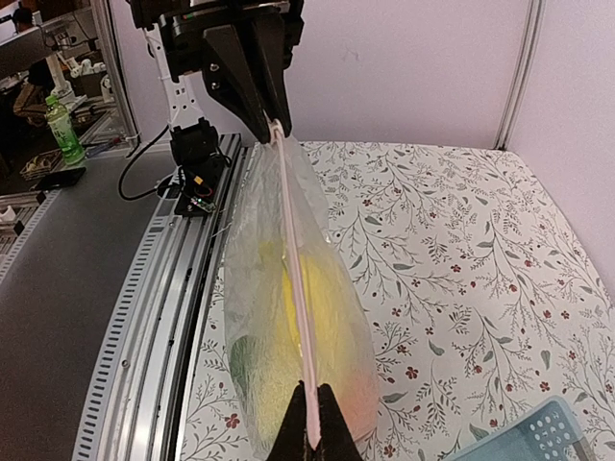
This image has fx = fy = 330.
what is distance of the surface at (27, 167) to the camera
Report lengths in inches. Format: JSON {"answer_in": 90}
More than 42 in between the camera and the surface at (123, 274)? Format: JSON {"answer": false}
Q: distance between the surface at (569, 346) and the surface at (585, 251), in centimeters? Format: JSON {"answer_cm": 26}
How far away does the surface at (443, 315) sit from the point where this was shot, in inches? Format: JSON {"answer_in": 17}
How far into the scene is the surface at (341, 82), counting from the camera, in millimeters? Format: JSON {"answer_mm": 721}
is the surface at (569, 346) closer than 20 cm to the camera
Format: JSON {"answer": false}
